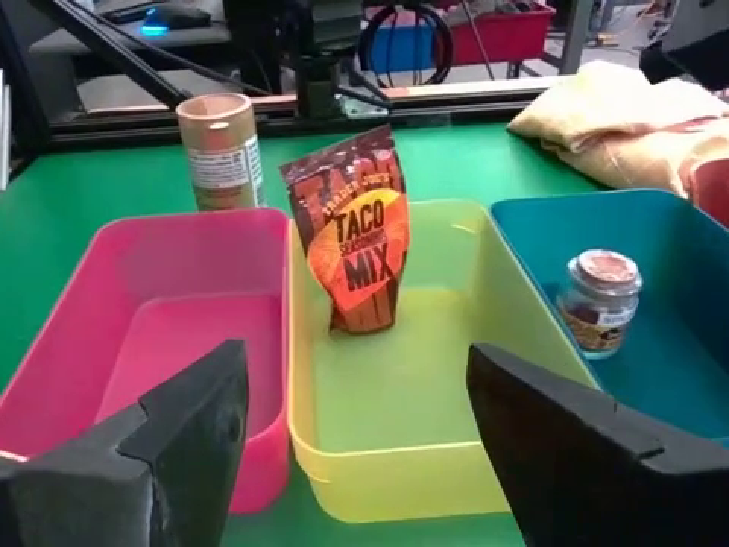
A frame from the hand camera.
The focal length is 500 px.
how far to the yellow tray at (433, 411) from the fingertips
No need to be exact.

~18 centimetres.

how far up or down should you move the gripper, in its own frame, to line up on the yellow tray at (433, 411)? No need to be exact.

11 centimetres down.

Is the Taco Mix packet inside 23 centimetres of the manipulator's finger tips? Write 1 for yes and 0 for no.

1

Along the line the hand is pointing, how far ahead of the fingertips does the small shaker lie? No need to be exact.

~15 centimetres.

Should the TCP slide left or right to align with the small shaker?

Right.

